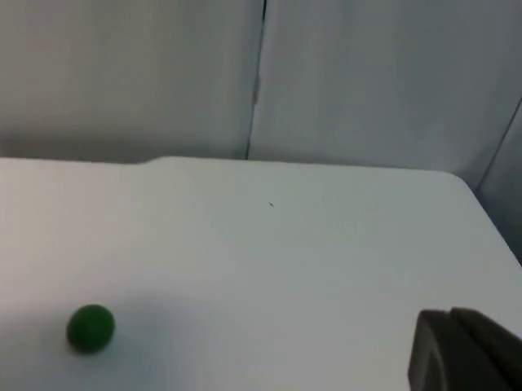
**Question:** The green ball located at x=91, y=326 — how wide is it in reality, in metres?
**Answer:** 0.042 m.

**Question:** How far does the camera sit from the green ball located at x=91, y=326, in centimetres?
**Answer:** 46.0 cm.

